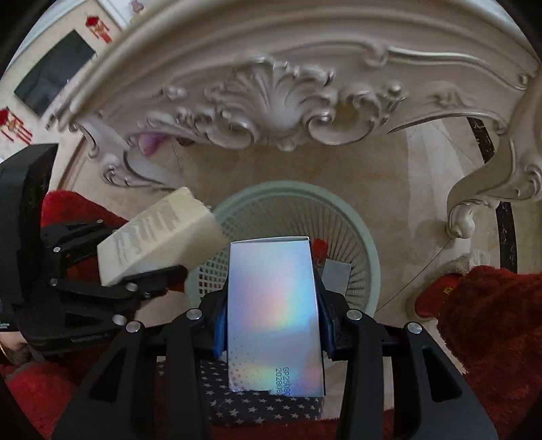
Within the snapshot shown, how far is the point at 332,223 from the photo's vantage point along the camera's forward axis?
0.257 meters

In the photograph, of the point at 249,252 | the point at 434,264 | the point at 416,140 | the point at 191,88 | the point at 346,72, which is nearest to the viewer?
the point at 249,252

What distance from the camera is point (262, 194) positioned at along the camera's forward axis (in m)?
0.281

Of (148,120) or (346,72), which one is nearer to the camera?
(346,72)

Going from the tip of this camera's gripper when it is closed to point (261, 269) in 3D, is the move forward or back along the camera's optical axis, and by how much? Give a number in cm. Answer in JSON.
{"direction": "back", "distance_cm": 3.6}

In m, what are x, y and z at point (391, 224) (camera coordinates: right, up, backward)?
(0.265, -0.005, -0.413)

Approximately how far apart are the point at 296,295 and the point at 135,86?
0.840 feet

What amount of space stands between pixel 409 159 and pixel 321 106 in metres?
0.426

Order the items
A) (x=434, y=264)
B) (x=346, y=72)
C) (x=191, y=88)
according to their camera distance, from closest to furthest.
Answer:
1. (x=346, y=72)
2. (x=191, y=88)
3. (x=434, y=264)

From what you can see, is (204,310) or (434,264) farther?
(434,264)

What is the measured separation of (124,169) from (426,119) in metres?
0.487

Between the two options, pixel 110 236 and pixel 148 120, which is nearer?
pixel 110 236

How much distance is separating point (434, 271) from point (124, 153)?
0.677 m

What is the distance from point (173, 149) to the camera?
73.5 centimetres

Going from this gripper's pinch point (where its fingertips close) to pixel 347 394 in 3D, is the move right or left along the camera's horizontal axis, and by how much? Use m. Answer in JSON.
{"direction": "right", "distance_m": 0.020}

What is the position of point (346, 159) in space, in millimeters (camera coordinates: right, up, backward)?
(190, 165, -501)

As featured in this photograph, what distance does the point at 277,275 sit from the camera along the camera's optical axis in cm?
9.1

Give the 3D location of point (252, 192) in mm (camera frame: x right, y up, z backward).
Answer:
(-28, 42, -282)

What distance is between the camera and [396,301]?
35.7cm

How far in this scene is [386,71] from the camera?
0.118 meters

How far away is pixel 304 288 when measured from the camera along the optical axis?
0.087m

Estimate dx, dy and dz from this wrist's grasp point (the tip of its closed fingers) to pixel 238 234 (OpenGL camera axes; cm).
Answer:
(-5.6, 1.8, -19.9)

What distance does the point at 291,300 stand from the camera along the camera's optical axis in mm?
84

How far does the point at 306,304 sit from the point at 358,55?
0.171 metres

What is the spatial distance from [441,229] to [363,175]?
240mm

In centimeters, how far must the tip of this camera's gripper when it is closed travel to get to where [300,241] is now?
4.1

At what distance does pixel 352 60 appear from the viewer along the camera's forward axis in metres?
0.116
